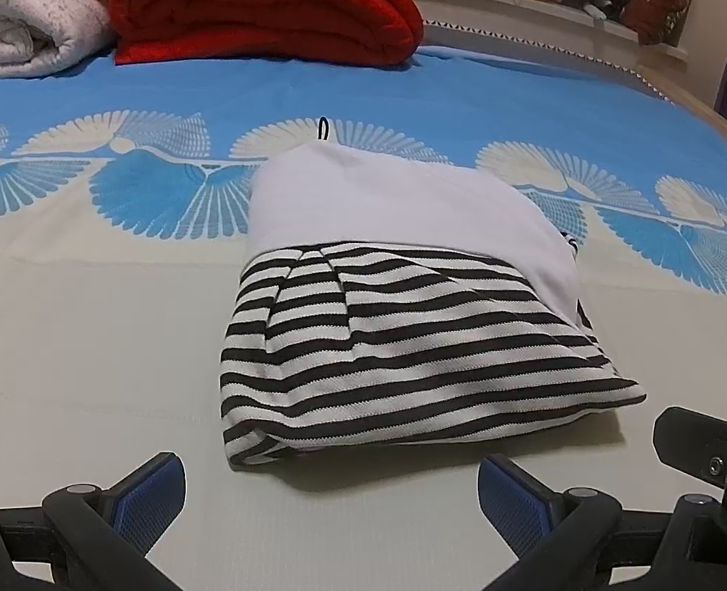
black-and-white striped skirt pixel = (405, 341)
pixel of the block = not found
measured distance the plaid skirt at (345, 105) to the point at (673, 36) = no plaid skirt in this image
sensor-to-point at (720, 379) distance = 39.5 centimetres
